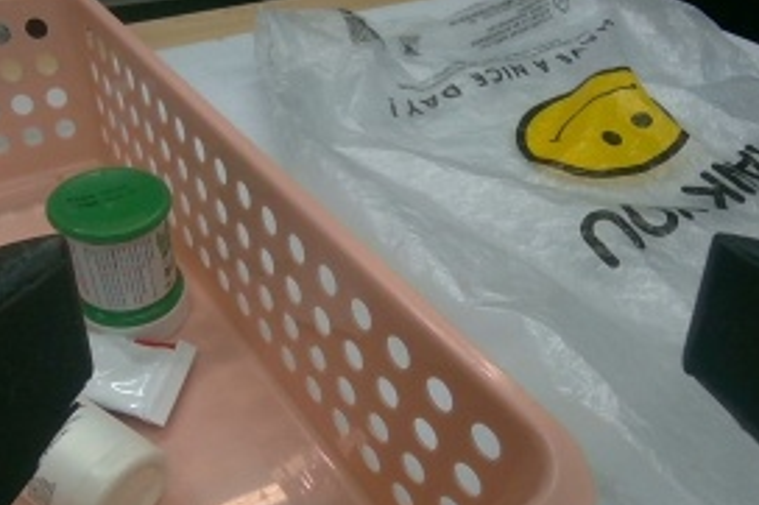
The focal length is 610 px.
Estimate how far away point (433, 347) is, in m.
0.136
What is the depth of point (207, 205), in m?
0.213
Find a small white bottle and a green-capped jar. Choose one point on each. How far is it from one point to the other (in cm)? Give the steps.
Small white bottle: pixel (96, 486), depth ≈ 15.9 cm
Green-capped jar: pixel (107, 207), depth ≈ 19.8 cm
Gap across the image ≈ 8.0 cm
Depth gap = 19.8 - 15.9 = 3.9 cm
Distance = √(gap across the image² + depth gap²) = √(8.0² + 3.9²) = 8.9 cm
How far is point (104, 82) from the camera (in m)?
0.261
